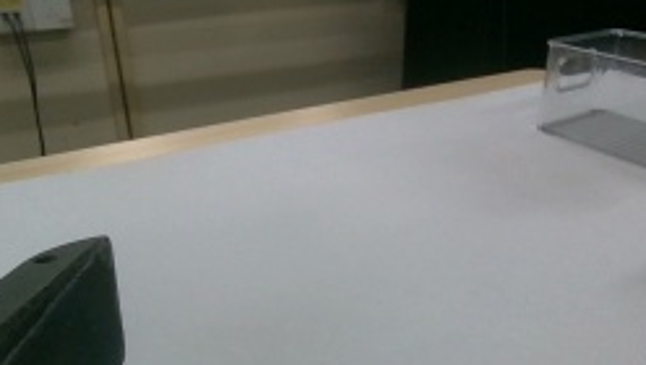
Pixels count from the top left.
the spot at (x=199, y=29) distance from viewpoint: 155.2 centimeters
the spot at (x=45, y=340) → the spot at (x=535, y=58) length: 154.5 centimeters
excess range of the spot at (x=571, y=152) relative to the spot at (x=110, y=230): 11.2 centimeters
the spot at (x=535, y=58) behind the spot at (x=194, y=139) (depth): 94.1 centimeters
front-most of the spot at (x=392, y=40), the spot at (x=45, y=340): the spot at (x=45, y=340)
